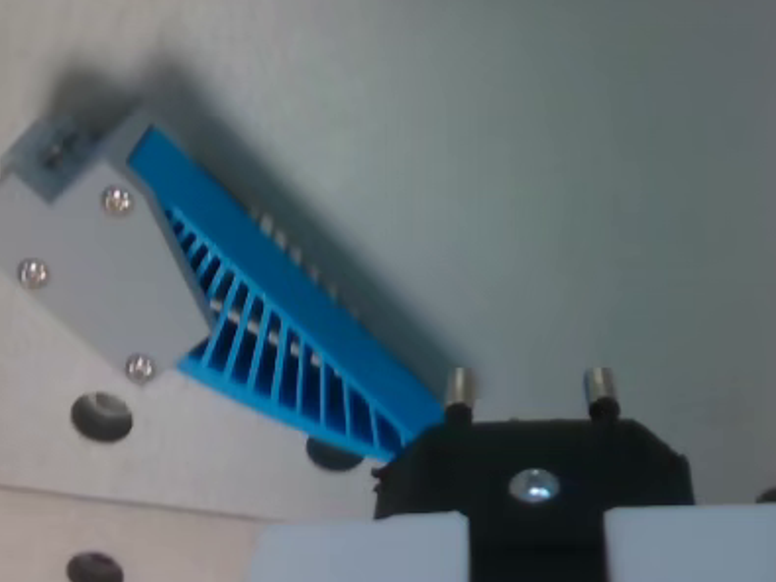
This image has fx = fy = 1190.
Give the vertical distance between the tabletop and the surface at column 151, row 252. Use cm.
3.9 centimeters

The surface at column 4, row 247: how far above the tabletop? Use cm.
4.0 centimeters

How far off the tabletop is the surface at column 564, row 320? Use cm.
0.0 centimeters

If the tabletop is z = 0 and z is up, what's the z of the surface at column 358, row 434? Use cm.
2.9 centimeters

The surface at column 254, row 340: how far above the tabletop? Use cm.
2.0 centimeters

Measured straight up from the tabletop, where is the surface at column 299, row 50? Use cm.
0.0 centimeters

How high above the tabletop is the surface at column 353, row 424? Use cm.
2.8 centimeters

